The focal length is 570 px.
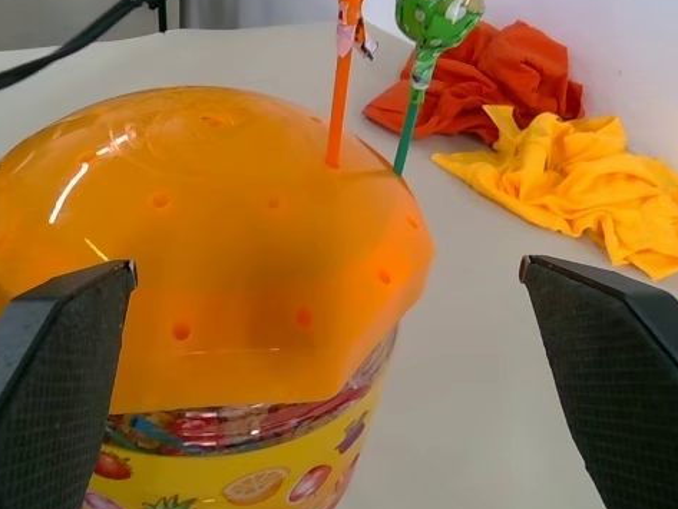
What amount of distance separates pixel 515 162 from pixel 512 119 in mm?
133

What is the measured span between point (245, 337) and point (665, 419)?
0.323 feet

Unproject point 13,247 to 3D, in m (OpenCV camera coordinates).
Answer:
(-0.091, -0.002, 0.153)

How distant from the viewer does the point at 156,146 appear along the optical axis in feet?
0.557

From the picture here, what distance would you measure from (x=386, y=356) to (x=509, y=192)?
0.444 meters

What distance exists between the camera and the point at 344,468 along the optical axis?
0.717 ft

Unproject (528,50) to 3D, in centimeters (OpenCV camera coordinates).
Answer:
(24.0, -26.0, 72.5)

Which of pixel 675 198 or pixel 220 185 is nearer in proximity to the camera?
pixel 220 185

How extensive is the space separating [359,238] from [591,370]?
8.9 cm

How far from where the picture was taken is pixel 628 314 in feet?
0.249

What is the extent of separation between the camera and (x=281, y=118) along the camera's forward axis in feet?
0.632

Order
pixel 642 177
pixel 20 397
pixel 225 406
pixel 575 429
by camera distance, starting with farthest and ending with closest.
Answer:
1. pixel 642 177
2. pixel 225 406
3. pixel 575 429
4. pixel 20 397

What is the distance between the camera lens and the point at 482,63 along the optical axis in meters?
0.744

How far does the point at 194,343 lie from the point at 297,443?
5.6cm

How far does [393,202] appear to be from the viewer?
7.12 inches

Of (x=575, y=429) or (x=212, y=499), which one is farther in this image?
(x=212, y=499)

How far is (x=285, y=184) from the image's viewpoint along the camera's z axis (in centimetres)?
16.7

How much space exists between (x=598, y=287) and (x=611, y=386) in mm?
14

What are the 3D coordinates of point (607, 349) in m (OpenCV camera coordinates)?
(0.037, 0.013, 0.080)

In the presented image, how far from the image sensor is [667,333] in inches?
2.83

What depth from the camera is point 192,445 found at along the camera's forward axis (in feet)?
0.521

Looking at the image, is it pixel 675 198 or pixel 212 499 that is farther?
pixel 675 198

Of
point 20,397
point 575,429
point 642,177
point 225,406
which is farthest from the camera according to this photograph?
point 642,177
